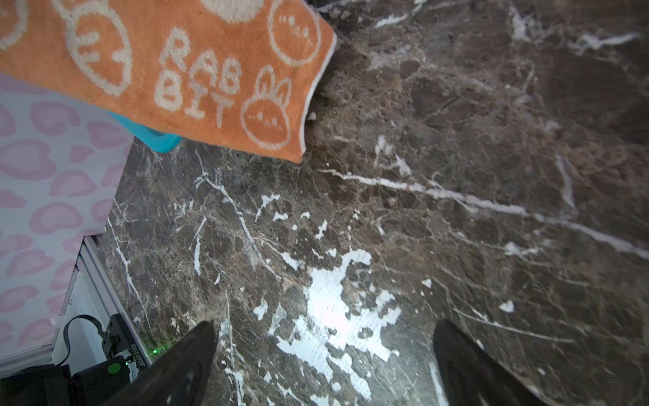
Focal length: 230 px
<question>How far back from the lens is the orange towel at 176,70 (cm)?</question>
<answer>~16.0 centimetres</answer>
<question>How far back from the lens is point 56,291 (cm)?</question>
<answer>~51.6 centimetres</answer>
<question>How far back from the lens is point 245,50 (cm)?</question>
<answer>~18.1 centimetres</answer>
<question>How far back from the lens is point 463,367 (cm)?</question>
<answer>~7.5 centimetres</answer>
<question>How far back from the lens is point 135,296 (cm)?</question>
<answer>~39.4 centimetres</answer>
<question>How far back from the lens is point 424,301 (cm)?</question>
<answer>~18.5 centimetres</answer>
